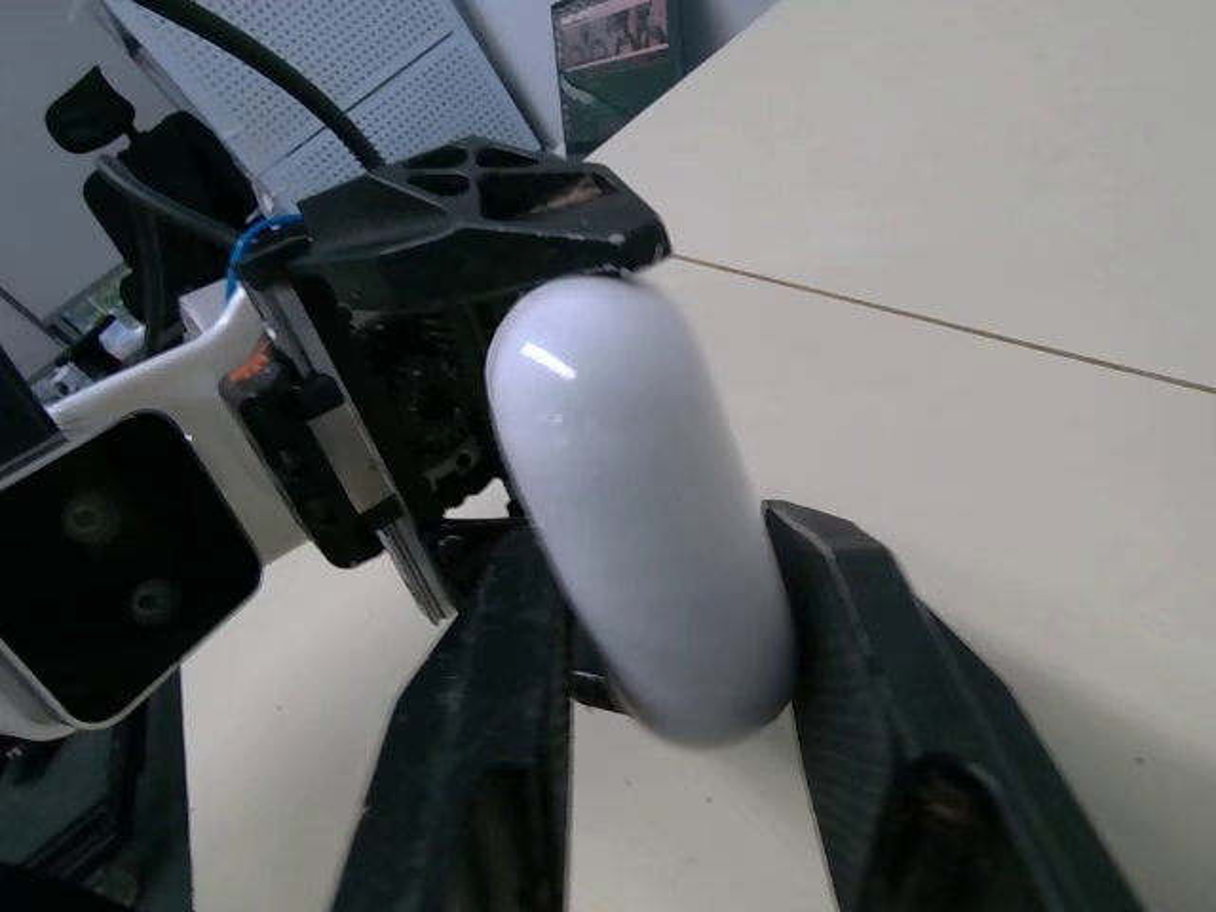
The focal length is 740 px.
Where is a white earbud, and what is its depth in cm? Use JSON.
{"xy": [639, 498], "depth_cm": 7.0}
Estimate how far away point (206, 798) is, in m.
0.35
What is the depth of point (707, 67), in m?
0.71
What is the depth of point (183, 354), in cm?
14.3
